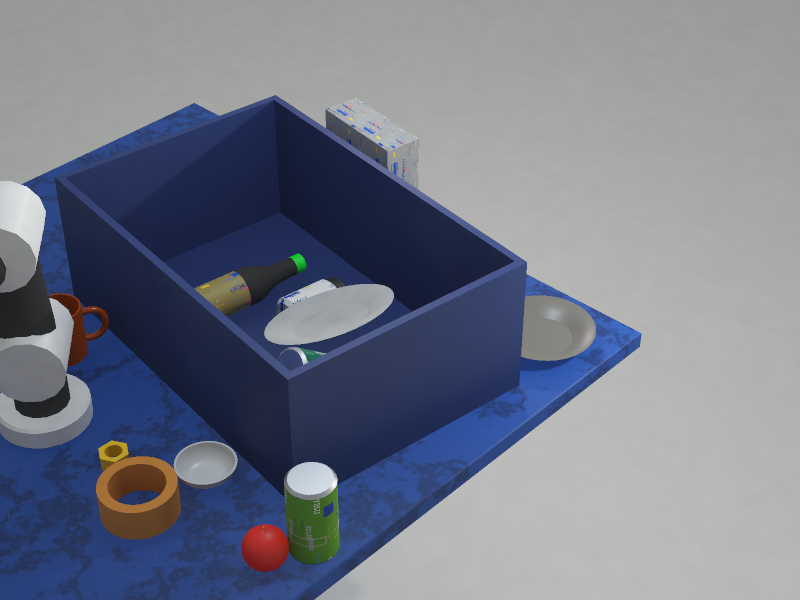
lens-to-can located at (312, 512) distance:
180 cm
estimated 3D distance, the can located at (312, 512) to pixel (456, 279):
49 cm
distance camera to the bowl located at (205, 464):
200 cm
